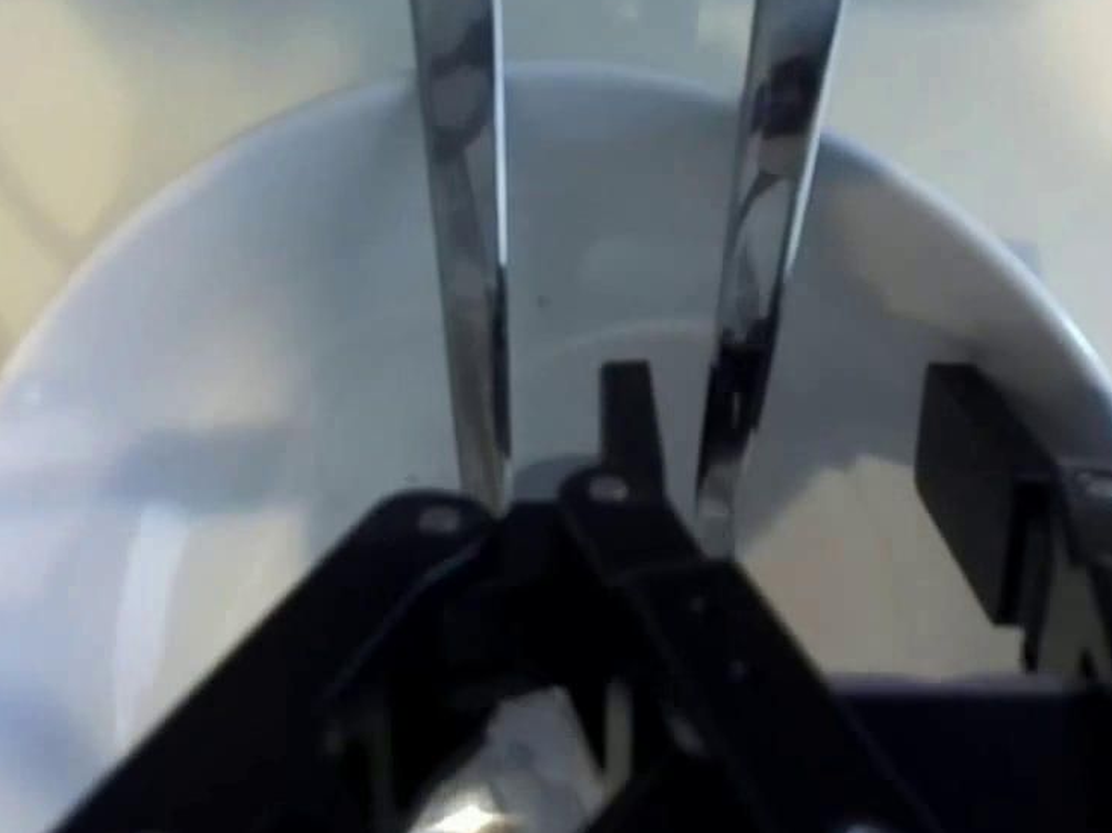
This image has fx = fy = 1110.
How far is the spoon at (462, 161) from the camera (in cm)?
15.5
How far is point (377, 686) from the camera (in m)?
0.10
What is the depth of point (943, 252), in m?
0.15
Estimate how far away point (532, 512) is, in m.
0.13
